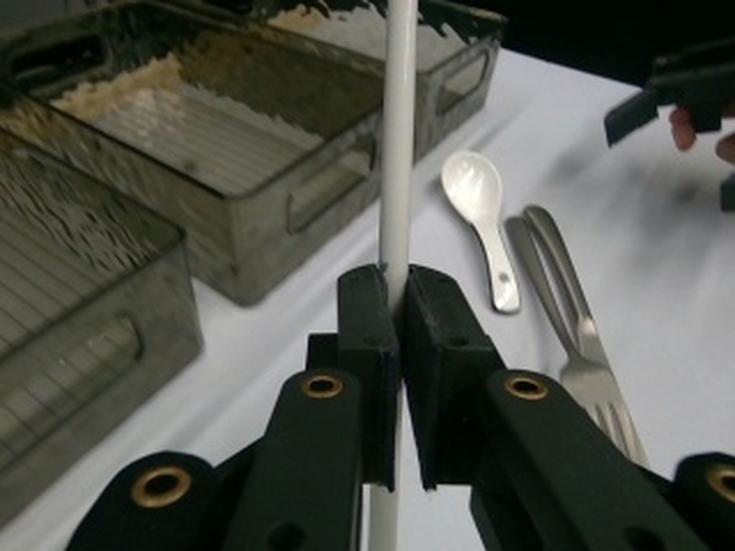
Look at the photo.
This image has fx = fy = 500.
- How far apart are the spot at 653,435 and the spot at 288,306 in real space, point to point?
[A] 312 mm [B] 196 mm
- B
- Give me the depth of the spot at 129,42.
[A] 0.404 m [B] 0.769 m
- A
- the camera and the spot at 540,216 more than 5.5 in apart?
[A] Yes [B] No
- A
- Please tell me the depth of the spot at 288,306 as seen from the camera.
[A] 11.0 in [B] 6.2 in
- A
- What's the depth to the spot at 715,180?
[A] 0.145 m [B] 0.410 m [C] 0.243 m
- B
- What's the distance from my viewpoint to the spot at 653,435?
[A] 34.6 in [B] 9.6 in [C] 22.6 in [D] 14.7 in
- B
